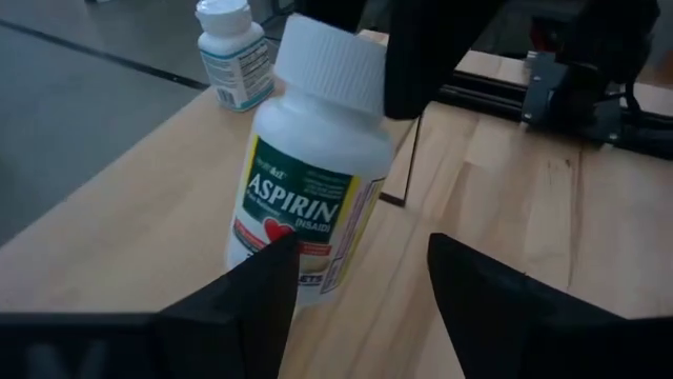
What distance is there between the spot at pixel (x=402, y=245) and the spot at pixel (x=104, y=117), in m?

2.323 metres

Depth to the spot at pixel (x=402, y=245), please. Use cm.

38.2 centimetres

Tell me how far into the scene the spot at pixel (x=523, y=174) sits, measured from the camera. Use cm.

44.3 centimetres

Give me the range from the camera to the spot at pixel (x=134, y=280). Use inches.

7.9 inches

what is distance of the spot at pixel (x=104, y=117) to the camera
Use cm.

207.0 centimetres

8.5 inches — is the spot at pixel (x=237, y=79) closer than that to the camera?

no

